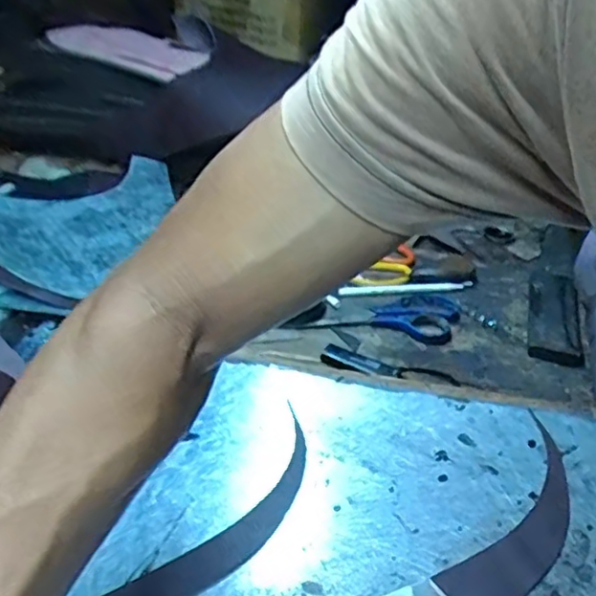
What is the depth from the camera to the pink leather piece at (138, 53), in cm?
82.8
